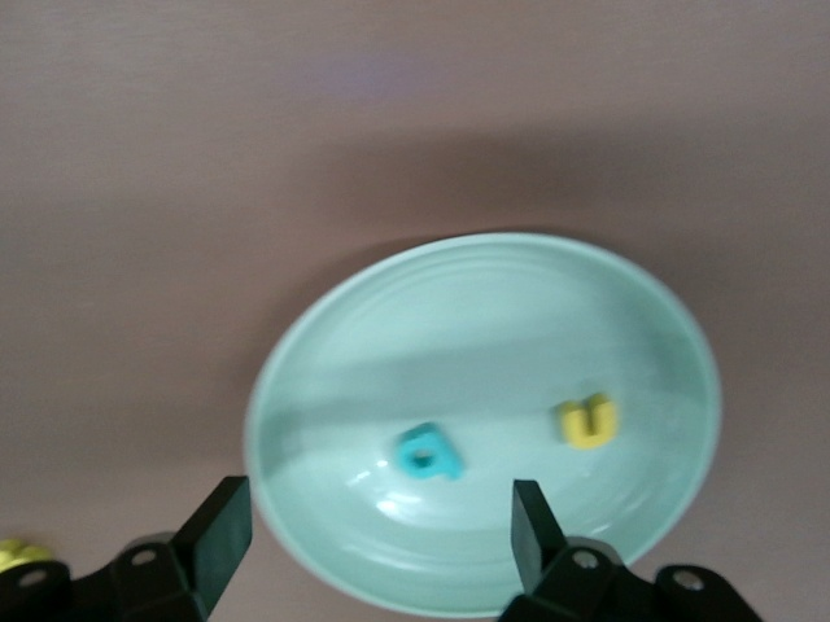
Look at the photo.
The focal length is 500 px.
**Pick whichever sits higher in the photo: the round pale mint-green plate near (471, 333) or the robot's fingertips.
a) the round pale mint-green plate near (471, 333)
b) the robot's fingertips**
a

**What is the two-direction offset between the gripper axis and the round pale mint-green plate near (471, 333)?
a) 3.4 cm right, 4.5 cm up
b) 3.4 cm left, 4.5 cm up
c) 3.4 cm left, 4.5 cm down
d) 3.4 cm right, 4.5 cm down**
a

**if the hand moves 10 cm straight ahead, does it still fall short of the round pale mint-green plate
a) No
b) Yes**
a

